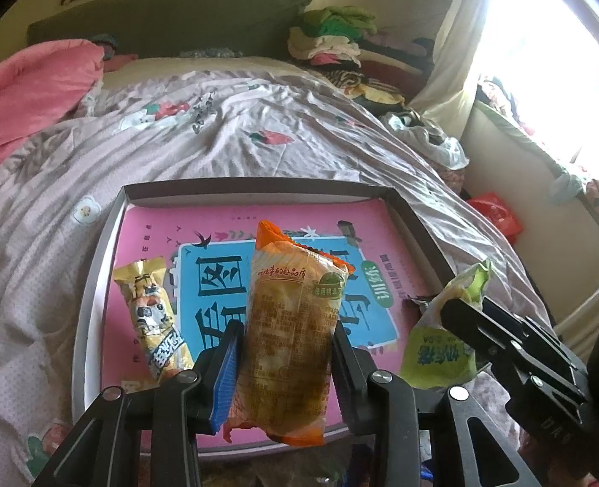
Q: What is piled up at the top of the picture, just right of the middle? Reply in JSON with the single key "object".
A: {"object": "stack of folded clothes or fabric"}
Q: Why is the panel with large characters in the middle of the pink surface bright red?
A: That panel is blue, not red.
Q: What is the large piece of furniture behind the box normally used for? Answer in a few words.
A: sleeping or resting on
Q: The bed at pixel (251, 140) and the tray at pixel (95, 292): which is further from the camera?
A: the bed
